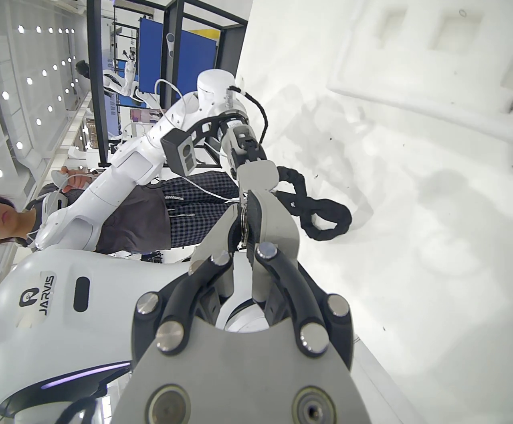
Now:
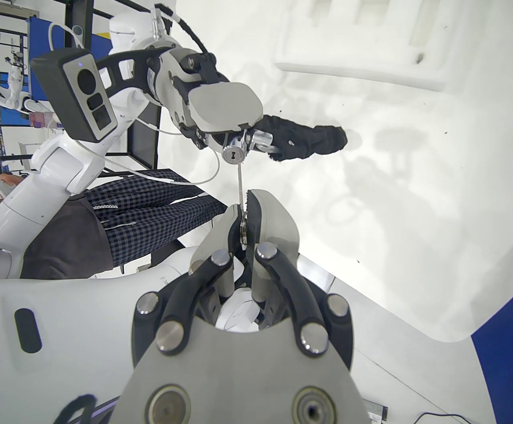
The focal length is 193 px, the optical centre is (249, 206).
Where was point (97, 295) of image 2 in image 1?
[139, 279]
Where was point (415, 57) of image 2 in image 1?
[506, 103]
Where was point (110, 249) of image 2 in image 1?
[171, 233]
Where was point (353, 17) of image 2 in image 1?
[429, 40]
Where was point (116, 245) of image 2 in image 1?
[176, 231]
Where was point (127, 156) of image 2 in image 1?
[204, 150]
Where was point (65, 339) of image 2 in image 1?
[105, 310]
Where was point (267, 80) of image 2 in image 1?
[322, 104]
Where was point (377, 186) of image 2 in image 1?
[427, 253]
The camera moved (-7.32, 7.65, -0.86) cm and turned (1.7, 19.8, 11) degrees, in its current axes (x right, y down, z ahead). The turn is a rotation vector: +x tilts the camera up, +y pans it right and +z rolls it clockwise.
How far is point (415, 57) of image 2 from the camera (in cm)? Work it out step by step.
Same point in image 1: (506, 103)
Lens distortion: too large to triangulate
Depth: about 26.2 cm
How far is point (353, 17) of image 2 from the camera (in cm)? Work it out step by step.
Same point in image 1: (429, 40)
Lens distortion: too large to triangulate
Depth: about 29.6 cm
